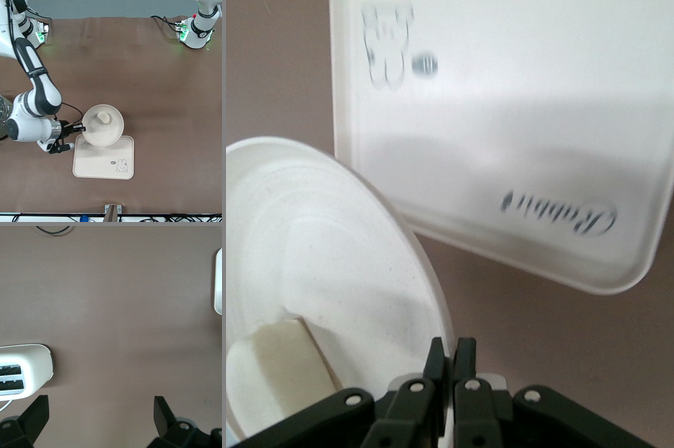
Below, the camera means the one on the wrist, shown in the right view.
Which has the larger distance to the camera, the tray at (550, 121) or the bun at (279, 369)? The tray.
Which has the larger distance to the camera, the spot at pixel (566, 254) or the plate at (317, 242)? The spot at pixel (566, 254).
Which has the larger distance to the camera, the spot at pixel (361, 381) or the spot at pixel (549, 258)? The spot at pixel (549, 258).
